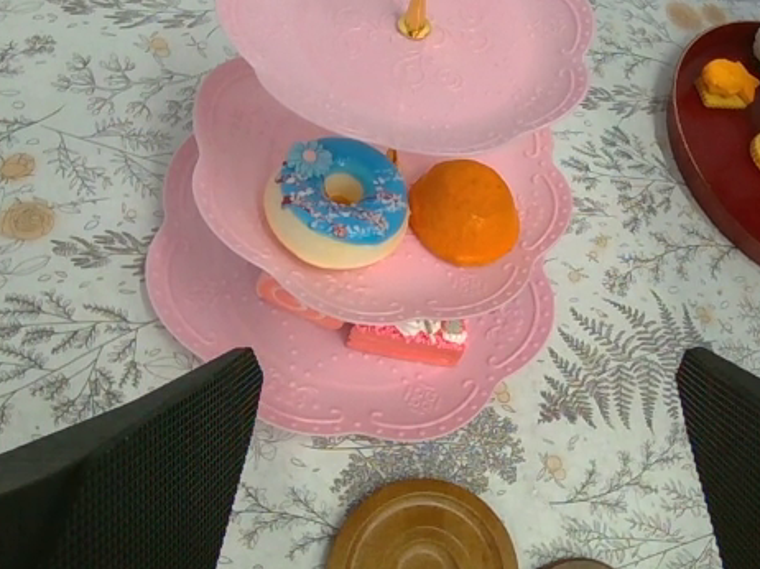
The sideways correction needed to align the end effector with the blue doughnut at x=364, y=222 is 5 centimeters left.
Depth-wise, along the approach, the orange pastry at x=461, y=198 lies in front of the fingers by 18 centimeters.
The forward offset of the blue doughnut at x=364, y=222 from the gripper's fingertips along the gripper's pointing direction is 15 centimeters.
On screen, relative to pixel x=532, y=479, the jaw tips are higher.
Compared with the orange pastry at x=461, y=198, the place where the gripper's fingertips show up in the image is lower.
